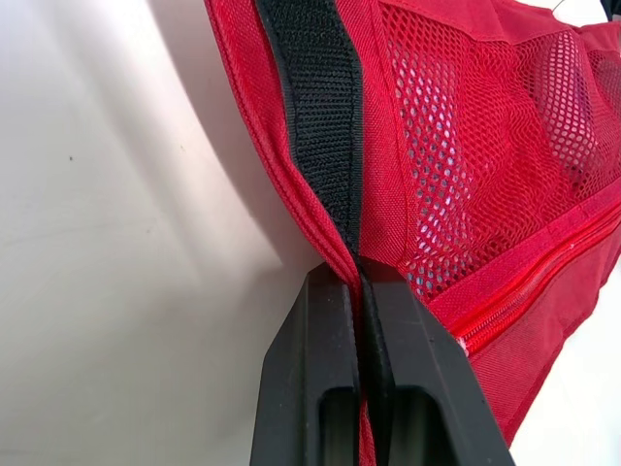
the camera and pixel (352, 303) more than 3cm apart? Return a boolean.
true

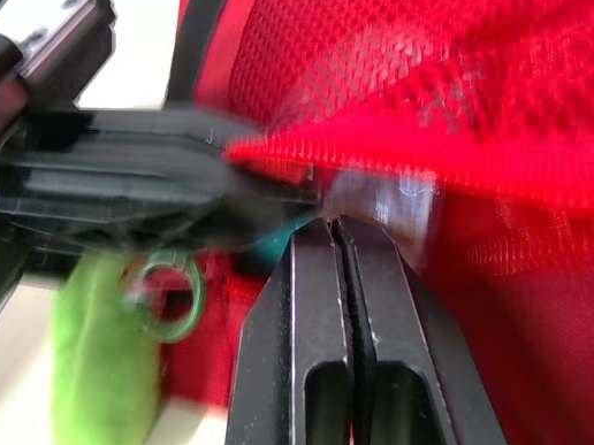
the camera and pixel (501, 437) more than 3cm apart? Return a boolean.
true

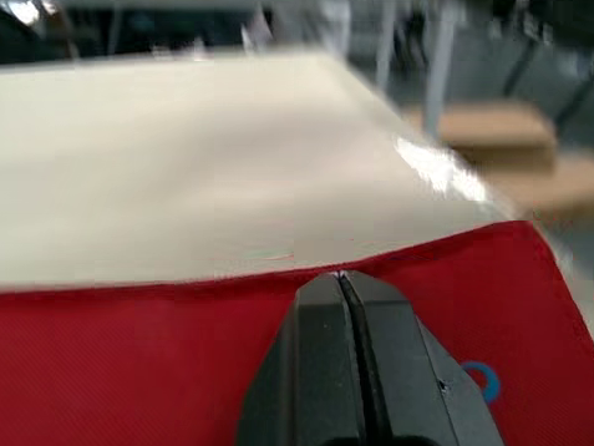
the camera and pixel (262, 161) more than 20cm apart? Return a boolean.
true

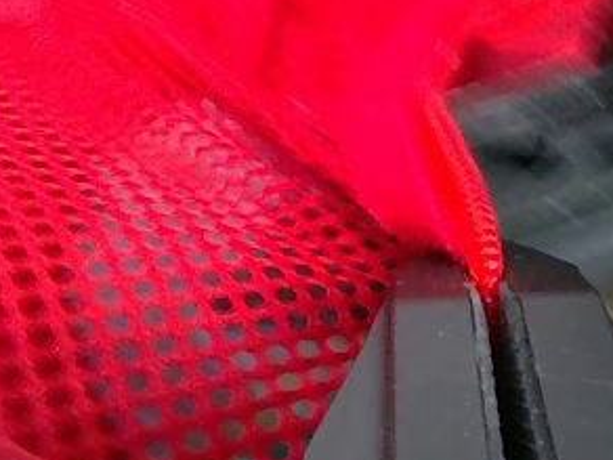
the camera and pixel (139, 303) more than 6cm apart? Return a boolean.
true

